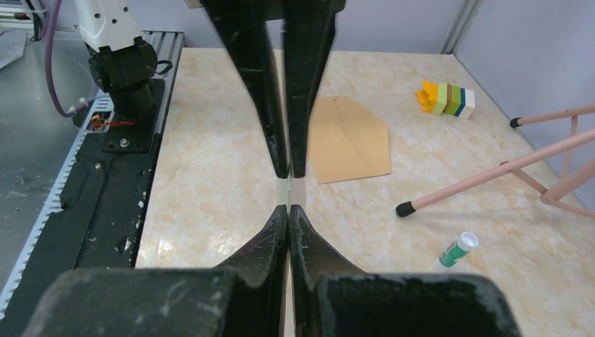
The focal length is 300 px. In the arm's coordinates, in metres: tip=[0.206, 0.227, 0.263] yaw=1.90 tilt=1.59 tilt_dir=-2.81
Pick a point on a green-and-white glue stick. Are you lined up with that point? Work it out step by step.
Green-and-white glue stick: pixel (465, 242)
Going straight down, the gripper lands at: (289, 212)
Offset right in the image ≈ 0.224 m
Offset up in the image ≈ 0.086 m (measured parallel to the ground, though from here the point appears below the landing spot)
Image right, in the arm's axes = (cos(yaw), sin(yaw)) = (cos(1.90), sin(1.90)) = (-0.323, 0.946)
Image up, in the arm's axes = (-sin(yaw), cos(yaw)) = (-0.946, -0.323)
Move = offset right × image right + offset up × image up = 0.224 × (-0.323, 0.946) + 0.086 × (-0.946, -0.323) = (-0.154, 0.184) m
New position = tip + move = (0.206, 0.227) + (-0.154, 0.184) = (0.052, 0.411) m
Distance to move = √((-0.154)² + 0.184²) = 0.240 m
Lined up (within 0.02 m)? 0.240 ≥ 0.02, so no
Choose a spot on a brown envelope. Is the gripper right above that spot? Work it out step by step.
Brown envelope: pixel (348, 138)
Going straight down, the gripper lands at: (289, 212)
Offset right in the image ≈ 0.131 m
Offset up in the image ≈ 0.331 m
Image right, in the arm's axes = (cos(yaw), sin(yaw)) = (cos(1.90), sin(1.90)) = (-0.323, 0.946)
Image up, in the arm's axes = (-sin(yaw), cos(yaw)) = (-0.946, -0.323)
Move = offset right × image right + offset up × image up = 0.131 × (-0.323, 0.946) + 0.331 × (-0.946, -0.323) = (-0.355, 0.017) m
New position = tip + move = (0.206, 0.227) + (-0.355, 0.017) = (-0.149, 0.244) m
Distance to move = √((-0.355)² + 0.017²) = 0.355 m
Lined up (within 0.02 m)? 0.355 ≥ 0.02, so no
